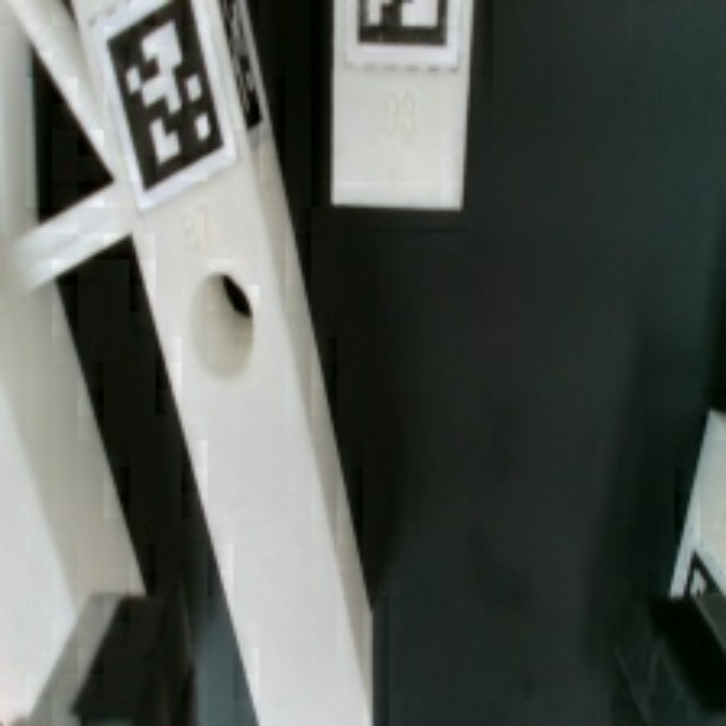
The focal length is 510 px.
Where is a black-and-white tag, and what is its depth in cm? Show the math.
Pixel: (157, 56)
Edge pixels: (116, 110), (220, 84)
Apparent span = sqrt((220 - 116)^2 + (110 - 84)^2) = 107 px
Actual span: about 2.3 cm
Distance from the camera = focal length * actual span / apparent span = 510 * 2.3 / 107 = 11.0 cm
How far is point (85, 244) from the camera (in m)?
0.13
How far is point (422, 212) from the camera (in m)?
0.15
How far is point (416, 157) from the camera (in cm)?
11.6
